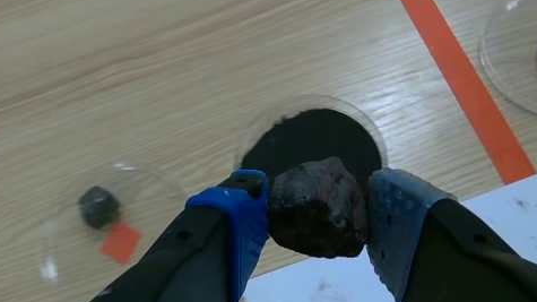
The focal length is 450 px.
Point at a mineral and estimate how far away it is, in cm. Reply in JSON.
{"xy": [319, 207], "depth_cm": 12.9}
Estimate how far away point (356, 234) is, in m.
0.135
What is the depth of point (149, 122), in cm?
28.8
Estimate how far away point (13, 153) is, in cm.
28.9
